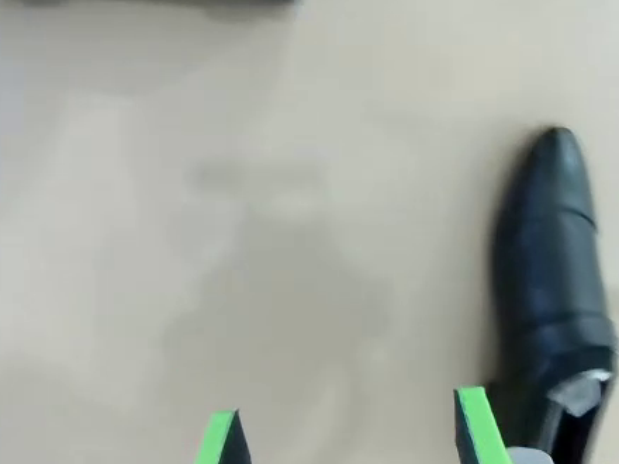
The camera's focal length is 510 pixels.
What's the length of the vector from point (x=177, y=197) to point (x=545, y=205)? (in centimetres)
24.7 centimetres
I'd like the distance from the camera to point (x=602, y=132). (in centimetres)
37.3 centimetres
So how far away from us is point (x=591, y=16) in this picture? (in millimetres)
367 millimetres
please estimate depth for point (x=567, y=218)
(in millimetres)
324 millimetres
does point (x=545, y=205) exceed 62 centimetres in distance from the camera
nope
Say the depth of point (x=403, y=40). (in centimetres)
34.5 centimetres
